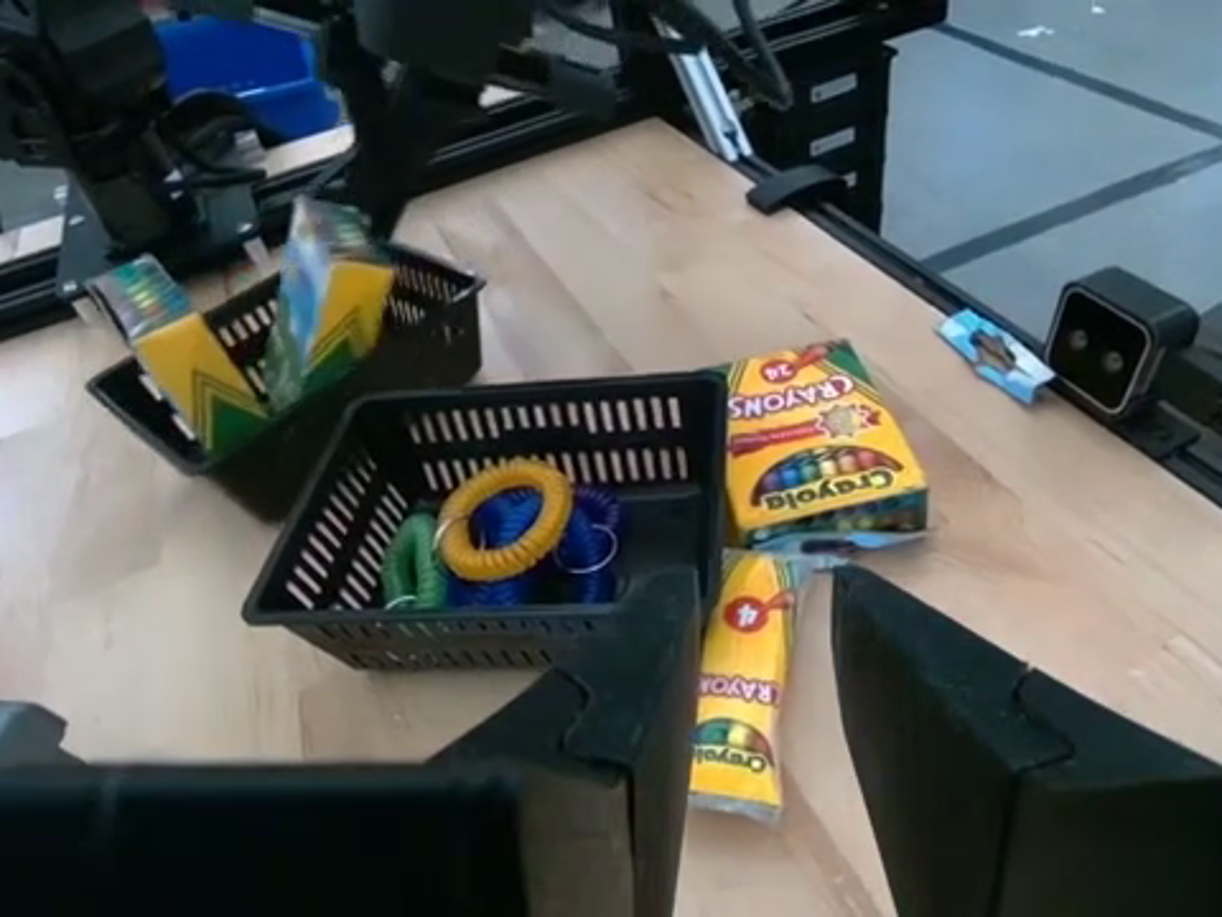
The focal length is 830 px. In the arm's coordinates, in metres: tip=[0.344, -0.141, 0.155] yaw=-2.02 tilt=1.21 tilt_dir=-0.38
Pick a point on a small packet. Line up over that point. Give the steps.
Small packet: pixel (734, 785)
Going straight down, the gripper lands: below the image
Offset right in the image ≈ -0.023 m
Offset up in the image ≈ 0.048 m
Image right, in the arm's axes = (cos(yaw), sin(yaw)) = (cos(-2.02), sin(-2.02)) = (-0.434, -0.901)
Image up, in the arm's axes = (-sin(yaw), cos(yaw)) = (0.901, -0.434)
Move = offset right × image right + offset up × image up = -0.023 × (-0.434, -0.901) + 0.048 × (0.901, -0.434) = (0.053, 0.000) m
Target = tip + move = (0.344, -0.141) + (0.053, 0.000) = (0.397, -0.141) m
Length of the move = √(0.053² + 0.000²) = 0.053 m
Lined up before moving (within 0.02 m)? 0.053 ≥ 0.02, so no
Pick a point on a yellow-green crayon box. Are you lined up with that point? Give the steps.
Yellow-green crayon box: pixel (826, 475)
Going straight down, the gripper lands: below the image
Offset right in the image ≈ 0.018 m
Offset up in the image ≈ 0.166 m
Image right, in the arm's axes = (cos(yaw), sin(yaw)) = (cos(-2.02), sin(-2.02)) = (-0.434, -0.901)
Image up, in the arm's axes = (-sin(yaw), cos(yaw)) = (0.901, -0.434)
Move = offset right × image right + offset up × image up = 0.018 × (-0.434, -0.901) + 0.166 × (0.901, -0.434) = (0.142, -0.088) m
Target = tip + move = (0.344, -0.141) + (0.142, -0.088) = (0.486, -0.229) m
Length of the move = √(0.142² + (-0.088)²) = 0.167 m
Lined up (within 0.02 m)? 0.167 ≥ 0.02, so no
